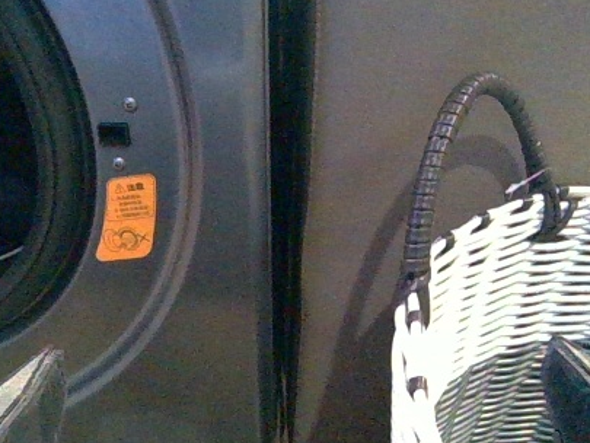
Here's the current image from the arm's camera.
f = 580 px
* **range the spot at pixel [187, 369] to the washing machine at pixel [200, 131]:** 18cm
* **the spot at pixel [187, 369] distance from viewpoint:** 41cm
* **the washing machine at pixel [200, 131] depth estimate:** 32cm
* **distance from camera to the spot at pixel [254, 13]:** 29cm
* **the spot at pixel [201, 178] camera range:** 33cm
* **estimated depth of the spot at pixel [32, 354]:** 41cm
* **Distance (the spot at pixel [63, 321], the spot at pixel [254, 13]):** 24cm
